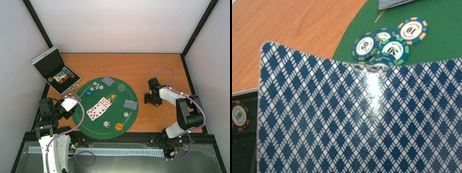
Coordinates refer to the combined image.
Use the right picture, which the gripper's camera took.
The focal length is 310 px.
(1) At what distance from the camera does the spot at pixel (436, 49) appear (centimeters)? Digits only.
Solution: 35.0
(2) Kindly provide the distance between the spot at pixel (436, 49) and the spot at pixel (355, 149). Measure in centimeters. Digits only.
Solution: 30.3
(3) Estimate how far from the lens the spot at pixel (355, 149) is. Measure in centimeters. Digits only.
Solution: 7.0
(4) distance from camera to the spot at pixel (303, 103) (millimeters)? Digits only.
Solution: 72
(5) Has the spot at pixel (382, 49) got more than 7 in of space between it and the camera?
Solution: Yes.
